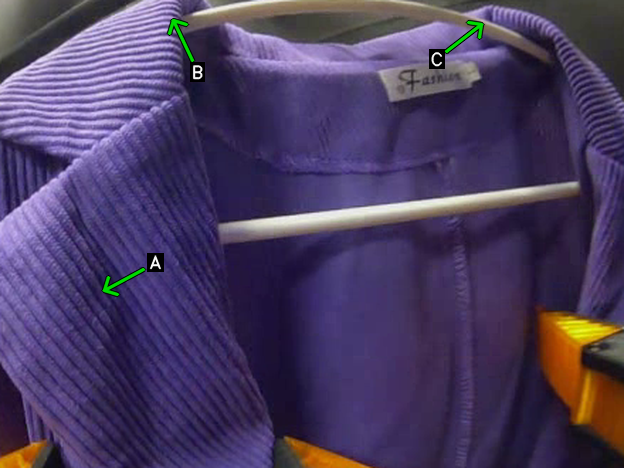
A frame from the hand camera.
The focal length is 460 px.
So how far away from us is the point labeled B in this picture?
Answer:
around 11.9 centimetres
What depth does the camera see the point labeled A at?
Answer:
around 10.1 centimetres
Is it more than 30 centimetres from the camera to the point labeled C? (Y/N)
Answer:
N
